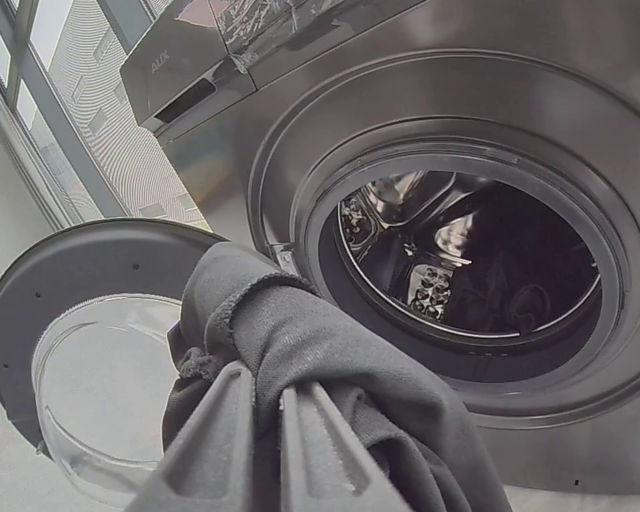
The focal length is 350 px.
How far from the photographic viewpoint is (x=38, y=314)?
0.34 meters

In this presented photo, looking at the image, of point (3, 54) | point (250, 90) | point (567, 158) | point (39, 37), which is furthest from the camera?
point (3, 54)

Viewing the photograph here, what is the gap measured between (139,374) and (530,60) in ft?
1.54

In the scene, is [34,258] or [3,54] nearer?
[34,258]

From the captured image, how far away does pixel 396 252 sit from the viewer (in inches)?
26.20

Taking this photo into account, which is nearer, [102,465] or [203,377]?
[203,377]

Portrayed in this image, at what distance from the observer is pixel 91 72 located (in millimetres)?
1480

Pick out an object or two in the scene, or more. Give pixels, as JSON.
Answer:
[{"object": "drum", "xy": [473, 256]}]

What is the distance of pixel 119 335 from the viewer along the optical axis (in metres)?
0.36

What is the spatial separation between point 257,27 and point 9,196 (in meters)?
3.87

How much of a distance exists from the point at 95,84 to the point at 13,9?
1.22 m

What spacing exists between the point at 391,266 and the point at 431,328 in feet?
0.53

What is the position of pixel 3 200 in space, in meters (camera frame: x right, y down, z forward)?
(-3.115, -0.399, 2.552)

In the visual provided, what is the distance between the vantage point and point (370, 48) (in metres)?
0.21

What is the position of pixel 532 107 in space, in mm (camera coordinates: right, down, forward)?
(139, -87, 195)

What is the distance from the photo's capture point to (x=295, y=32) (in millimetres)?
220

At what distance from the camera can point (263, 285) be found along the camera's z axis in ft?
0.32

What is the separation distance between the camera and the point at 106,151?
6.423 feet
